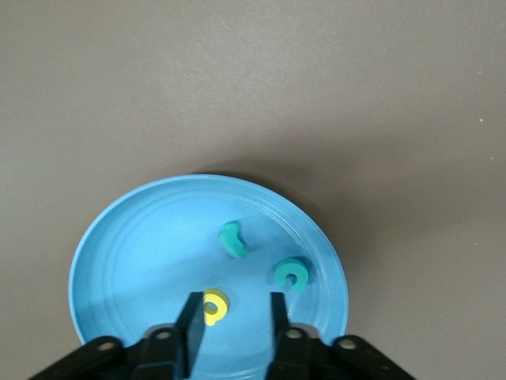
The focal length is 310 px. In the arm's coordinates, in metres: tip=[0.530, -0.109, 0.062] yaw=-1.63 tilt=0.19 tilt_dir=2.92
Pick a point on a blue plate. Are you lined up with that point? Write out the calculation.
Blue plate: at (150, 251)
Spot straight below the gripper: (243, 254)
Gap right in the image ≈ -0.069 m
Gap up in the image ≈ 0.003 m
Image right, in the arm's axes = (cos(yaw), sin(yaw)) = (cos(-1.63), sin(-1.63)) = (-0.059, -0.998)
Image up, in the arm's axes = (-sin(yaw), cos(yaw)) = (0.998, -0.059)
Move = gap right × image right + gap up × image up = -0.069 × (-0.059, -0.998) + 0.003 × (0.998, -0.059) = (0.007, 0.069) m
New position = tip + move = (0.530, -0.109) + (0.007, 0.069) = (0.537, -0.040) m
Distance to move = √(0.007² + 0.069²) = 0.069 m
Lined up (within 0.02 m)? 0.069 ≥ 0.02, so no
